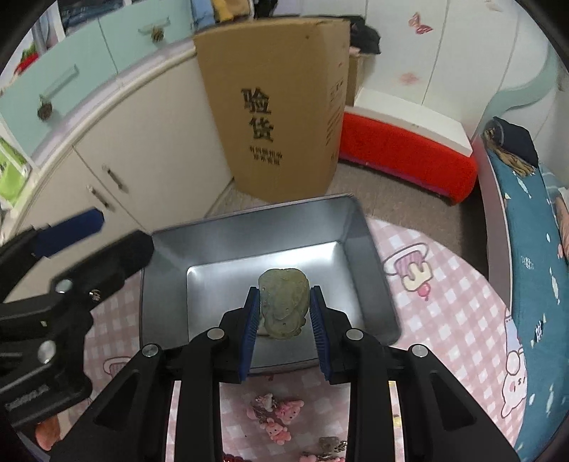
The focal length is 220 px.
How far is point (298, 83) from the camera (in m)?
0.518
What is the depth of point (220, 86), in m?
0.614
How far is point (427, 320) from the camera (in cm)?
15.2
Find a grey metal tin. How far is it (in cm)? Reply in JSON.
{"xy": [245, 231], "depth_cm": 15.3}
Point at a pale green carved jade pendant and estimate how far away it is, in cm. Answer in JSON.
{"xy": [284, 305], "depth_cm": 12.3}
